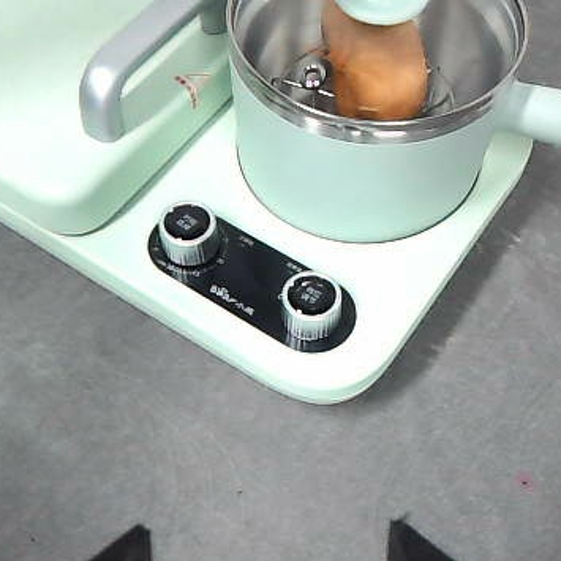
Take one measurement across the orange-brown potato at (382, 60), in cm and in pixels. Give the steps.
Physical size ≈ 5.1 cm
Opposite edges: (329, 60), (425, 60)
Size in pixels = 425 − 329 = 96 px
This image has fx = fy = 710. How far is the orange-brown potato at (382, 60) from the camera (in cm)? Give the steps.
Distance = focal length × physical size ÷ size in pixels = 710 × 5.1 ÷ 96 = 37.7 cm
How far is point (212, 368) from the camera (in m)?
0.448
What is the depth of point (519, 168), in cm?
45.1
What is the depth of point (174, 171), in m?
0.448
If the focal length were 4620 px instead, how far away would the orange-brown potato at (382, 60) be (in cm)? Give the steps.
Distance = focal length × physical size ÷ size in pixels = 4620 × 5.1 ÷ 96 = 245.4 cm
